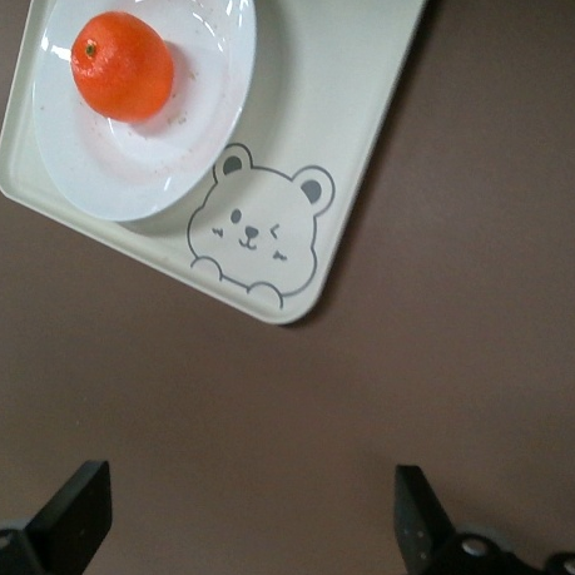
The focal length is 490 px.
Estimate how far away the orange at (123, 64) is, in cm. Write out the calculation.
Actual span ≈ 7.4 cm
Endpoints: (90, 107), (153, 28)
Span in pixels = √((153 - 90)² + (107 - 28)²) = 101 px
Distance from the camera = focal length · actual span / span in pixels = 490 · 7.4 / 101 = 35.9 cm
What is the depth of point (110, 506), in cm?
15.6
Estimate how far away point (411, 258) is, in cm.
30.5
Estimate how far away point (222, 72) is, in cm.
36.9
